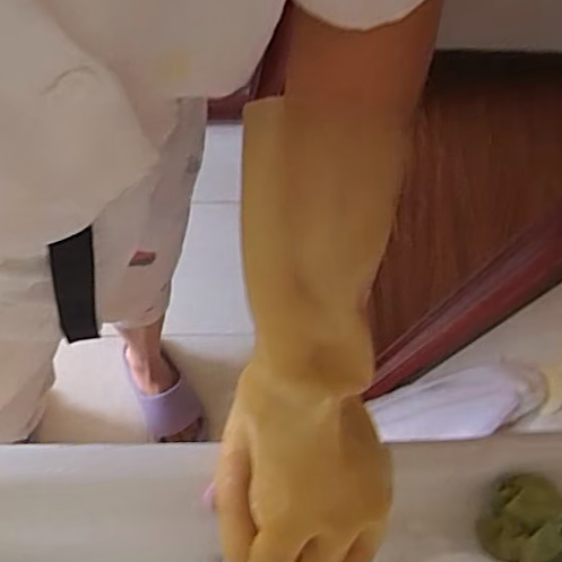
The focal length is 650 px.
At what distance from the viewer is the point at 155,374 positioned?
1.145 m

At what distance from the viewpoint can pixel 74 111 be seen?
0.278 m

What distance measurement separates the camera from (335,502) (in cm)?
34.1

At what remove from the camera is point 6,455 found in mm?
364

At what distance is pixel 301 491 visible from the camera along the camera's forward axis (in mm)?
334

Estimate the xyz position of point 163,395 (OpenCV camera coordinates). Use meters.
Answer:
(-0.216, 0.211, 1.138)

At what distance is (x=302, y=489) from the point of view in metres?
0.335

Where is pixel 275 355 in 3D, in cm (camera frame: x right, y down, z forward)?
(-0.5, 4.4, 36.7)

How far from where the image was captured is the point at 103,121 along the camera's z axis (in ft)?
0.971

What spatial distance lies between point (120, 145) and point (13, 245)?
2.98 inches

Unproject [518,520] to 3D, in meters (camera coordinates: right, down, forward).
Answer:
(0.131, 0.139, 0.381)

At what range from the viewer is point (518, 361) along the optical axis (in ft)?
1.851

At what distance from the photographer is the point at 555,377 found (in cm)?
51.8
